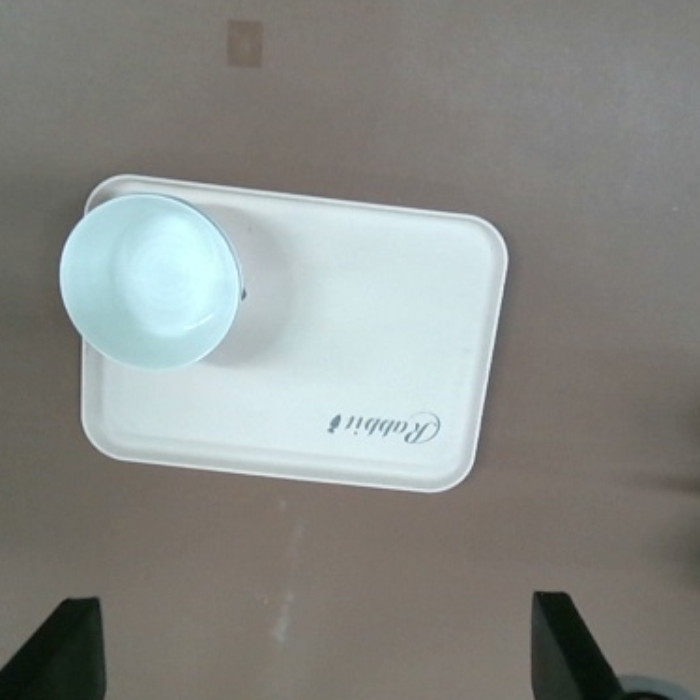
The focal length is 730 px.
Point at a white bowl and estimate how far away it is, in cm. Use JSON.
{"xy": [150, 270], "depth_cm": 51.9}
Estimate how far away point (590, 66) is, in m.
0.501
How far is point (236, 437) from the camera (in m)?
0.572
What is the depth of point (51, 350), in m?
0.553
